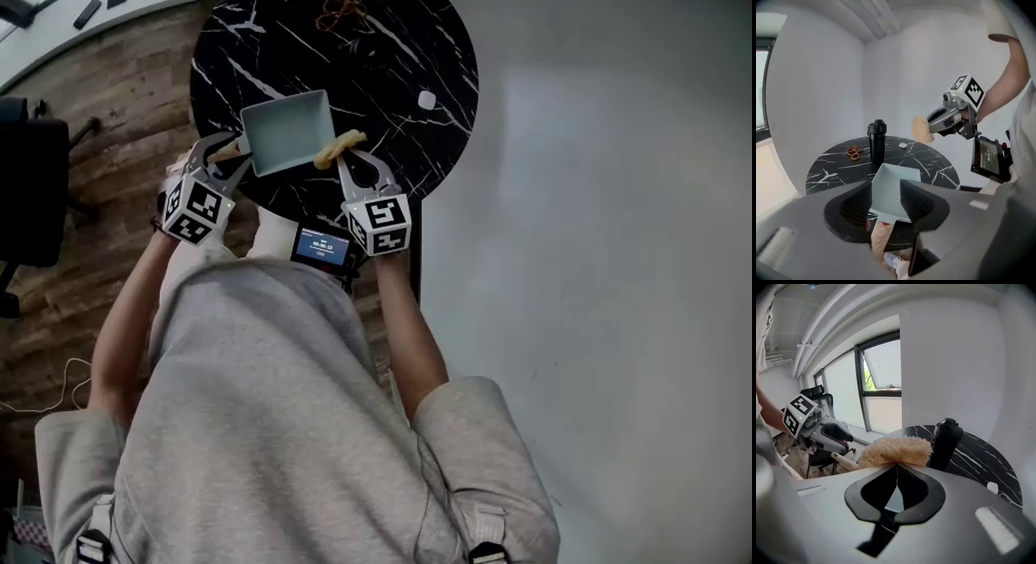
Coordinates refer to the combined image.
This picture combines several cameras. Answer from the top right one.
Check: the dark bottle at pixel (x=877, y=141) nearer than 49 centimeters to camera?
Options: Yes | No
Yes
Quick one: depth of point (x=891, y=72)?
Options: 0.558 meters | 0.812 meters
0.812 meters
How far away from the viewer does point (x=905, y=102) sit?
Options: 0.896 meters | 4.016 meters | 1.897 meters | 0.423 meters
0.896 meters
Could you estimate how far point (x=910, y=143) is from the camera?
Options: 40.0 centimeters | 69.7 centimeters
69.7 centimeters
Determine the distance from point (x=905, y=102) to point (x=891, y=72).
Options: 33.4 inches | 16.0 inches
16.0 inches
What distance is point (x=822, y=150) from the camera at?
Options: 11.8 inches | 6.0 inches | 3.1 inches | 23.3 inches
23.3 inches
